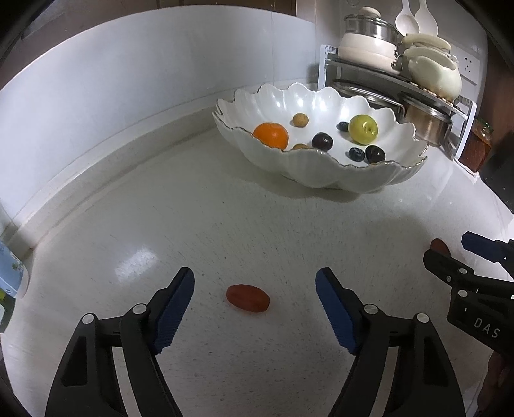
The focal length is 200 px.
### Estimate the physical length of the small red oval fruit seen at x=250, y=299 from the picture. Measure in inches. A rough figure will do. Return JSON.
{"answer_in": 1}

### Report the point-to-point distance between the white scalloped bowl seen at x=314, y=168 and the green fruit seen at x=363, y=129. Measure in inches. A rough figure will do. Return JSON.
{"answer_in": 7}

